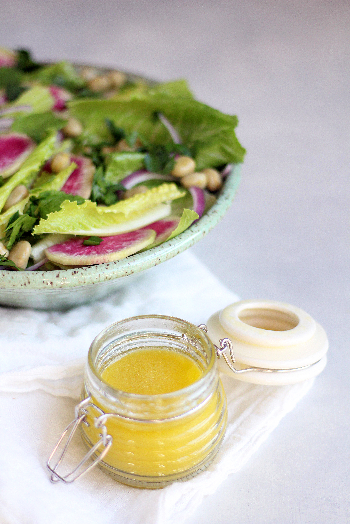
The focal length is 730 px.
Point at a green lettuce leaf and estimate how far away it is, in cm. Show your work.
Position in the image: (150, 129)
Endpoints: (70, 107), (245, 151)
Size in the image = √((245 - 70)² + (151 - 107)²) = 180 px
Physical size ≈ 12.4 cm
Depth = focal length · physical size / size in the image = 730 · 12.4 / 180 = 50.3 cm
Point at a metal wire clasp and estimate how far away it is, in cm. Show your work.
Position in the image: (230, 347)
Endpoints: (198, 327), (310, 367)
Size in the image = √((310 - 198)² + (367 - 327)²) = 119 px
Physical size ≈ 5.7 cm
Depth = focal length · physical size / size in the image = 730 · 5.7 / 119 = 35.0 cm
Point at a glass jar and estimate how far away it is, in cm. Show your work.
Position in the image: (152, 418)
Endpoints: (150, 315), (153, 486)
Size in the image = √((153 - 150)² + (486 - 315)²) = 171 px
Physical size ≈ 7.6 cm
Depth = focal length · physical size / size in the image = 730 · 7.6 / 171 = 32.4 cm
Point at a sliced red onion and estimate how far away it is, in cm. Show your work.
Position in the image: (144, 178)
Endpoints: (120, 181), (178, 178)
Size in the image = √((178 - 120)² + (181 - 178)²) = 58 px
Physical size ≈ 3.7 cm
Depth = focal length · physical size / size in the image = 730 · 3.7 / 58 = 46.6 cm
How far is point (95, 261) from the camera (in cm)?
38.1
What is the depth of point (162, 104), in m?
0.502
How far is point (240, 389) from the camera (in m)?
0.383
